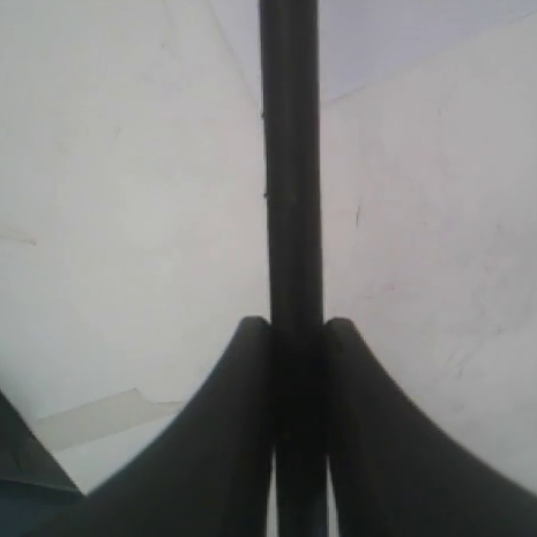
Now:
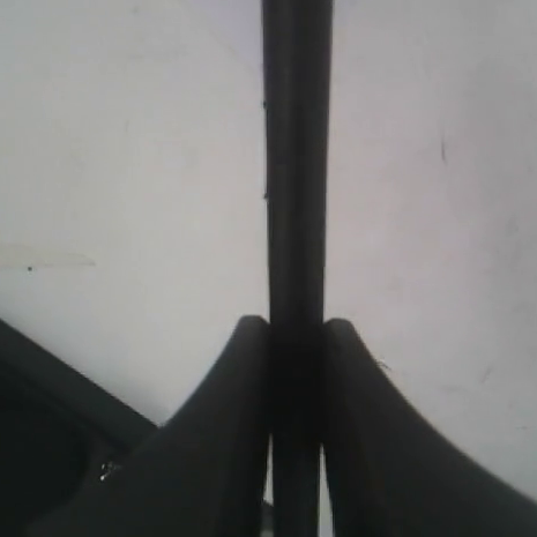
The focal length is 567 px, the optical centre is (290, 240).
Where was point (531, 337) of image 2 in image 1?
hidden
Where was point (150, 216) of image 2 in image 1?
[107, 217]
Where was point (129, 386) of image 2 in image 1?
[14, 374]
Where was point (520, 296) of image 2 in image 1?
[381, 360]
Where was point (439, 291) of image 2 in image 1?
hidden
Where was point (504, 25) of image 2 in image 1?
[421, 155]
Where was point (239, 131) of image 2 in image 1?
[212, 169]
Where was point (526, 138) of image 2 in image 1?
[415, 237]
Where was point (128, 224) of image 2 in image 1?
[84, 218]
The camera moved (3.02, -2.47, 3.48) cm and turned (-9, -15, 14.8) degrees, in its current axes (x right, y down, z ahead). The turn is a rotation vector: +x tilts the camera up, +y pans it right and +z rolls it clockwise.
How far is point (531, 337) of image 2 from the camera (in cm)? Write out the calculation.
In image 1: hidden, so can't triangulate
Depth by eye ~ 20.6 cm
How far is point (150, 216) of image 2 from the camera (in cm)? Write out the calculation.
In image 1: (107, 217)
Lens distortion: small
With the camera's turn undone = (107, 217) rotated by (9, 15, -14.8) degrees = (248, 158)
Parallax in x = 248 - 150 = 98 px
Pixels from centre = 248 - 290 = -42 px
Depth = (focal length * move right - pixels from centre * move ahead) / parallax = (567 * 3.02 - (-42) * 3.48) / 98 = (1712.34 - (-146.16)) / 98 = 1858.5 / 98 = 19.0 cm
